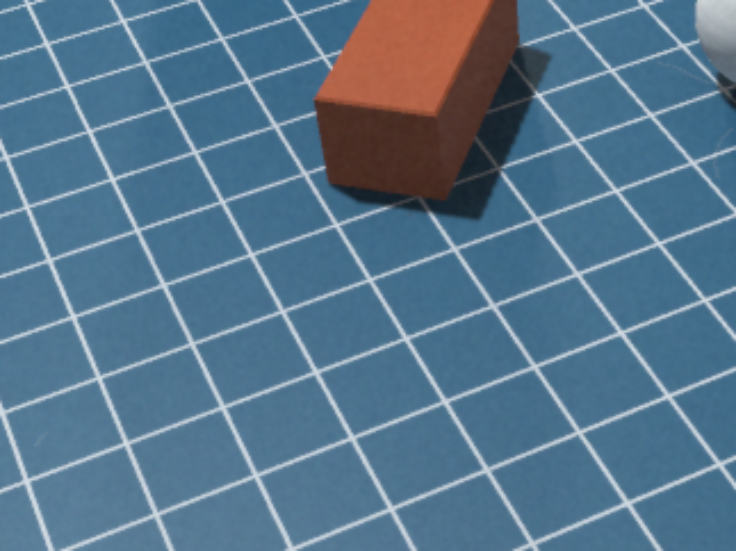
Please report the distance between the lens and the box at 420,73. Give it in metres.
0.447 m.

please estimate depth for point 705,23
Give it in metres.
0.460 m.

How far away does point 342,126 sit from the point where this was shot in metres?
0.448 m.

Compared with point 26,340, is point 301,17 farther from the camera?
Yep.

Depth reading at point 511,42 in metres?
0.494 m.

